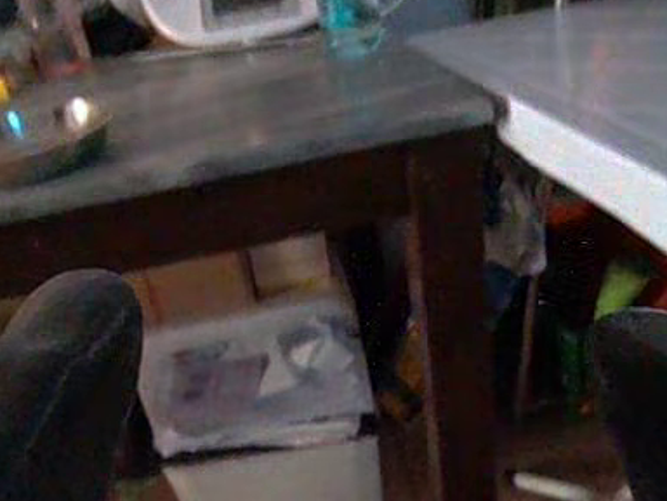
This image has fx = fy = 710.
The spot at pixel (438, 155) lies at roughly 57.9cm from the camera.
Between the spot at pixel (343, 270) and the spot at pixel (101, 447), the one that lies farther from the camera is the spot at pixel (343, 270).
When the spot at pixel (117, 341) and the spot at pixel (238, 500) are compared by distance to the camera, the closer is the spot at pixel (117, 341).
The depth of the spot at pixel (596, 371) is 10.1cm.
The photo places the spot at pixel (343, 155) at a depth of 55.8cm.
